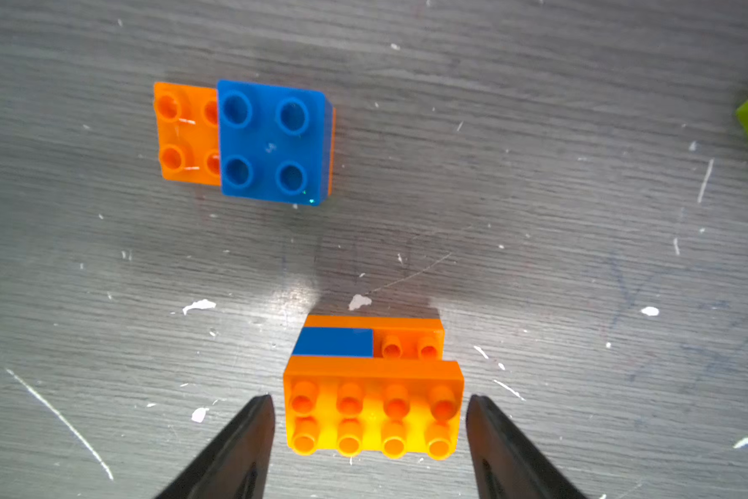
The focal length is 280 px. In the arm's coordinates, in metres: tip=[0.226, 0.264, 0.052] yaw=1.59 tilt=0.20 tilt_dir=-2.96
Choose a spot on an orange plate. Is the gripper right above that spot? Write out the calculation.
Orange plate: pixel (188, 136)
Where the gripper would land: (383, 408)
Gap right in the picture ≈ -0.071 m
Gap up in the picture ≈ 0.083 m
Picture right, in the arm's axes = (cos(yaw), sin(yaw)) = (cos(1.59), sin(1.59)) = (-0.019, 1.000)
Picture up, in the arm's axes = (-sin(yaw), cos(yaw)) = (-1.000, -0.019)
Move = gap right · picture right + gap up · picture up = -0.071 · (-0.019, 1.000) + 0.083 · (-1.000, -0.019) = (-0.082, -0.073) m
Goal = tip + move = (0.226, 0.264) + (-0.082, -0.073) = (0.144, 0.191) m
Length of the move = √((-0.082)² + (-0.073)²) = 0.110 m
Lined up (within 0.02 m)? 0.110 ≥ 0.02, so no
